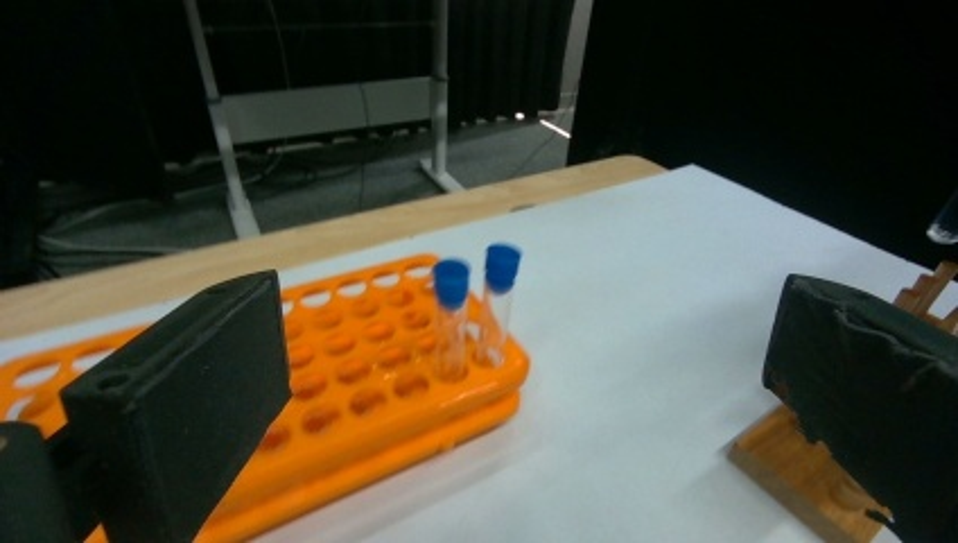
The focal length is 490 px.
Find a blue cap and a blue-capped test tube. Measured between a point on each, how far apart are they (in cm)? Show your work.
Blue cap: pixel (450, 270), depth ~ 21.1 cm
Blue-capped test tube: pixel (504, 256), depth ~ 22.1 cm
Difference in the image plane ~ 2.5 cm
Depth difference = 22.1 - 21.1 = 1.0 cm
Distance = sqrt(difference in the image plane**2 + depth difference**2) = sqrt(2.5**2 + 1.0**2) = 2.7 cm
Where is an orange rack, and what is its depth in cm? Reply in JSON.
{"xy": [373, 415], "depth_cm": 22.9}
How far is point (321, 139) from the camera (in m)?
2.132
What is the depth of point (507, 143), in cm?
235.4
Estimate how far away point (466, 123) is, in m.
2.459
